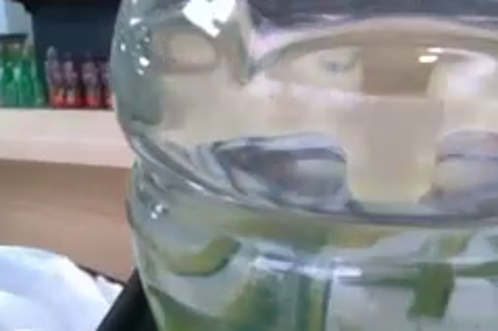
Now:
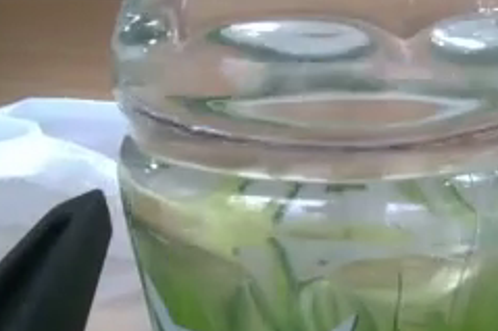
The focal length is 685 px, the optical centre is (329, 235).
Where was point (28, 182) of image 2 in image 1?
out of view
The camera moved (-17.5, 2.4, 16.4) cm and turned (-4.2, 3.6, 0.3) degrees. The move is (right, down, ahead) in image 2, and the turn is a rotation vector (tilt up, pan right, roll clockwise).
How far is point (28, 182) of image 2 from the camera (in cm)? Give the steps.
Match in image 1: out of view, so can't triangulate
Estimated depth: about 22.0 cm
